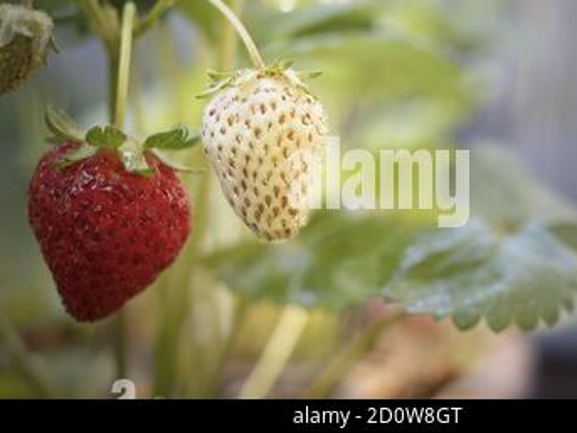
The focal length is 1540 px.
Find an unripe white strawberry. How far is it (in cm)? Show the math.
Pixel: (266, 147)
Edges: (254, 71), (278, 240)
Size in the image = √((278 - 254)² + (240 - 71)²) = 171 px
Actual size ≈ 3.1 cm
Distance from the camera = focal length × actual size / size in the image = 1540 × 3.1 / 171 = 27.9 cm
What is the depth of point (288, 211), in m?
0.278
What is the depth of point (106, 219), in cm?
27.9
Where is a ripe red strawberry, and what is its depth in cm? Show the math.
Pixel: (105, 226)
Edges: (84, 144), (116, 309)
Size in the image = √((116 - 84)² + (309 - 144)²) = 168 px
Actual size ≈ 3.1 cm
Distance from the camera = focal length × actual size / size in the image = 1540 × 3.1 / 168 = 28.4 cm
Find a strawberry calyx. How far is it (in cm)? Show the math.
Pixel: (116, 144)
Edges: (49, 137), (195, 144)
Size in the image = √((195 - 49)² + (144 - 137)²) = 146 px
Actual size ≈ 2.7 cm
Distance from the camera = focal length × actual size / size in the image = 1540 × 2.7 / 146 = 28.5 cm
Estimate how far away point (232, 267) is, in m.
0.379
